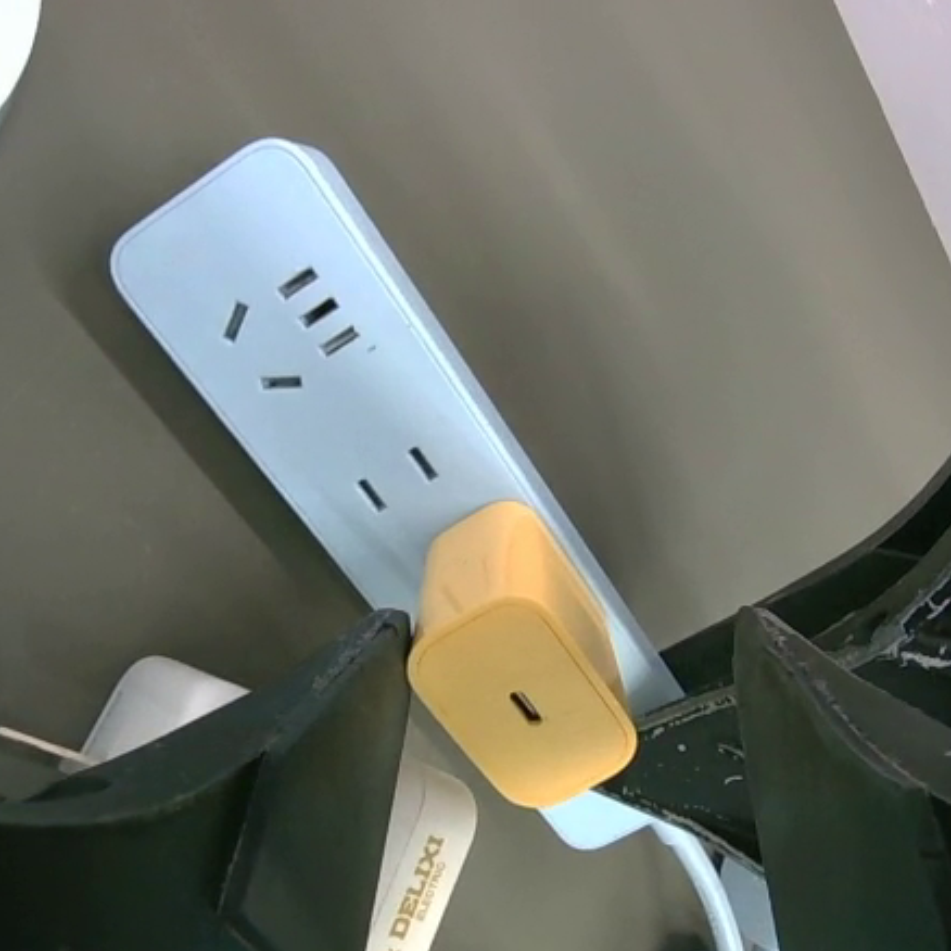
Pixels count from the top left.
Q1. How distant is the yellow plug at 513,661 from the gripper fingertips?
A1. Something like 12 millimeters.

